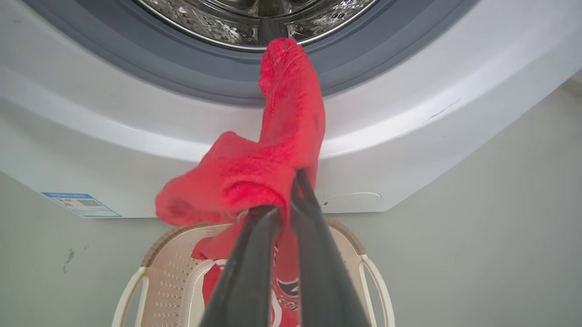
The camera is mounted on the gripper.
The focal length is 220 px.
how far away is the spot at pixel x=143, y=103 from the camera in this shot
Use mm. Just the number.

218

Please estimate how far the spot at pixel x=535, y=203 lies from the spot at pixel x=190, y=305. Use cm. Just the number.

90.5

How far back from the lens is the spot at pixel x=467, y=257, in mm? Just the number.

494

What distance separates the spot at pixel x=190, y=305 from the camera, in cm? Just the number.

37.0

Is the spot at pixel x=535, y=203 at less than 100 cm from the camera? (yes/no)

Yes

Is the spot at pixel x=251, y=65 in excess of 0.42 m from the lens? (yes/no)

No

